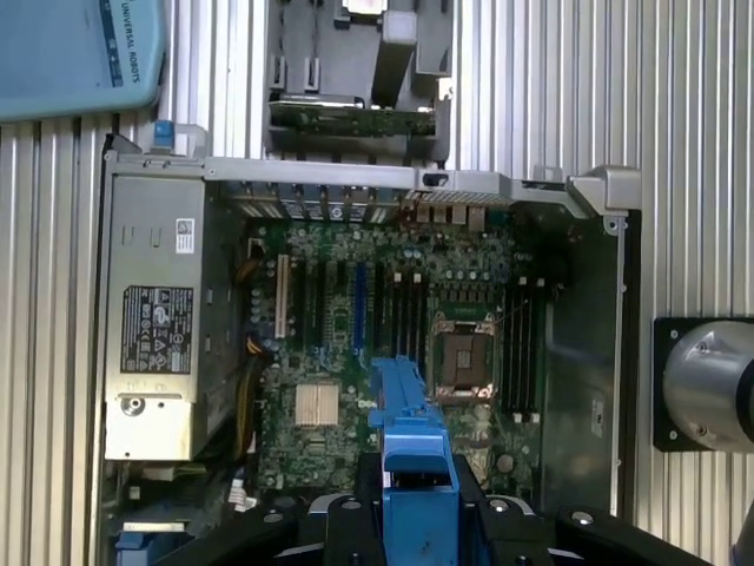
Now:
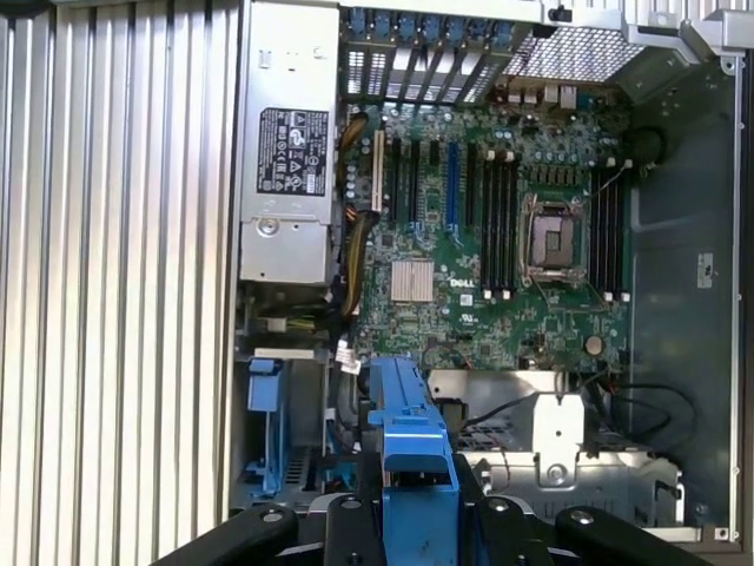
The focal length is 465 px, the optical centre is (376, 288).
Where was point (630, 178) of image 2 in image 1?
[545, 293]
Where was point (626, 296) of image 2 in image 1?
[535, 417]
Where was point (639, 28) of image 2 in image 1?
[523, 183]
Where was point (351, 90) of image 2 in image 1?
[254, 215]
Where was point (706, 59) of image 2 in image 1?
[592, 214]
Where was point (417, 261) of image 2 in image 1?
[323, 383]
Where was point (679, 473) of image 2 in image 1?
out of view
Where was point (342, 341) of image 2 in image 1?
[236, 480]
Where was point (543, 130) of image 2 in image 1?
[455, 245]
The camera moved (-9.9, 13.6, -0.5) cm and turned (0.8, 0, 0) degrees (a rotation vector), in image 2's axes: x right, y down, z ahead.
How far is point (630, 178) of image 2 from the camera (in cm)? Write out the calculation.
Same point in image 1: (545, 293)
Lens distortion: small
Corrected for the turn = (545, 293) rotated by (-0.8, 0, 0) degrees = (545, 299)
Disparity in y = 299 - 178 = 121 px
Pixels from centre = 299 - 288 = 11 px
Depth = (focal length * move down - pixels from centre * move ahead) / disparity = (465 * 13.6 - 11 * (-0.5)) / 121 = (6324 - (-5.5)) / 121 = 6329.5 / 121 = 52.3 cm
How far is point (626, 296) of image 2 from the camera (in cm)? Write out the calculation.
Same point in image 1: (535, 417)
Lens distortion: small
Corrected for the turn = (535, 417) rotated by (-0.8, 0, 0) degrees = (536, 424)
Disparity in y = 424 - 296 = 128 px
Pixels from centre = 424 - 288 = 136 px
Depth = (focal length * move down - pixels from centre * move ahead) / disparity = (465 * 13.6 - 136 * (-0.5)) / 128 = (6324 - (-68)) / 128 = 6392 / 128 = 49.9 cm
